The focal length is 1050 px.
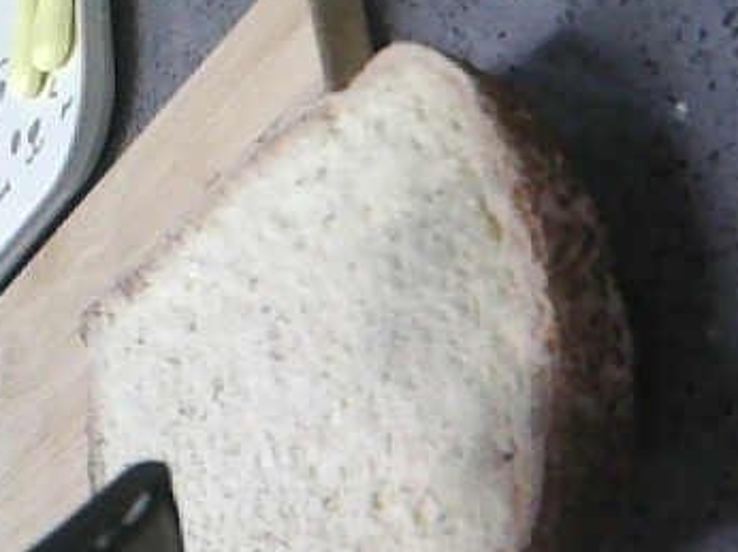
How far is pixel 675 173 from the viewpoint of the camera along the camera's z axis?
0.169 m

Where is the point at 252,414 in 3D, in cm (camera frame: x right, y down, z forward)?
(-2.1, 2.5, 19.5)

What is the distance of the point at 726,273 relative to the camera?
0.158 m

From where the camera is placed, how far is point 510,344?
0.148 meters

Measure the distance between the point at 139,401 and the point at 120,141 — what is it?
0.480ft

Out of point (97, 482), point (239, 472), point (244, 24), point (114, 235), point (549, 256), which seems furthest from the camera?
point (114, 235)

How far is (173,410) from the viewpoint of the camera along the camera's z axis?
21.8 centimetres

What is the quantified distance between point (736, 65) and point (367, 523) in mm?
93

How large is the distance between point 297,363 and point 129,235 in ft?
0.398

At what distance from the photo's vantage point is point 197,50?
0.320 meters

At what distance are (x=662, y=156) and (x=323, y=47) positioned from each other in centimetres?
9.0

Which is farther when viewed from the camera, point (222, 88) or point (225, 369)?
point (222, 88)

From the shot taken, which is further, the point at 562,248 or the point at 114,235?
the point at 114,235

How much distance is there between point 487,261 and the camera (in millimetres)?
154

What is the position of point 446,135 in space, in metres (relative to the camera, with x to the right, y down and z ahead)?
(0.012, -0.022, 0.166)

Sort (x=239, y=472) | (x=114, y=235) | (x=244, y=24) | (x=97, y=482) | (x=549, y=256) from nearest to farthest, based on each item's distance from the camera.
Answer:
1. (x=549, y=256)
2. (x=239, y=472)
3. (x=97, y=482)
4. (x=244, y=24)
5. (x=114, y=235)

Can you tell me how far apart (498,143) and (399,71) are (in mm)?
30

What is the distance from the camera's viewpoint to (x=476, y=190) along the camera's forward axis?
159 mm

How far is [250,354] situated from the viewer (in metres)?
0.199

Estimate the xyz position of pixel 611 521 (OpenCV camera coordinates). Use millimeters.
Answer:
(34, 34, 146)

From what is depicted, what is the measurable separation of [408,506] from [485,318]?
3.1 centimetres

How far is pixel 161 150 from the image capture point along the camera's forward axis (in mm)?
286
